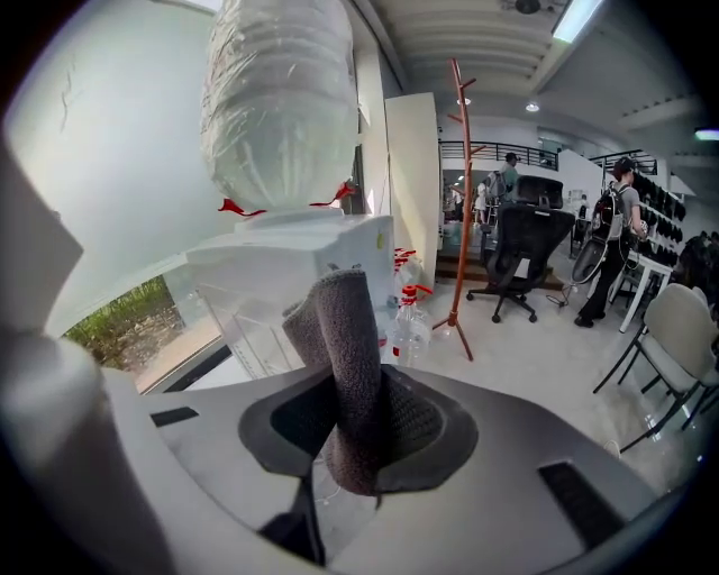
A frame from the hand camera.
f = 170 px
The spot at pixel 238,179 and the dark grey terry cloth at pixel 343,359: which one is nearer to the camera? dark grey terry cloth at pixel 343,359
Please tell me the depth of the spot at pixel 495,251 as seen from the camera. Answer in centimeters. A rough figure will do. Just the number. 109
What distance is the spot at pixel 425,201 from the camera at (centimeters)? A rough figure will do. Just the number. 126
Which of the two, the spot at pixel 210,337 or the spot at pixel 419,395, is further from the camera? spot at pixel 210,337
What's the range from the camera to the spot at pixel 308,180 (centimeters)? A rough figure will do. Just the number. 19
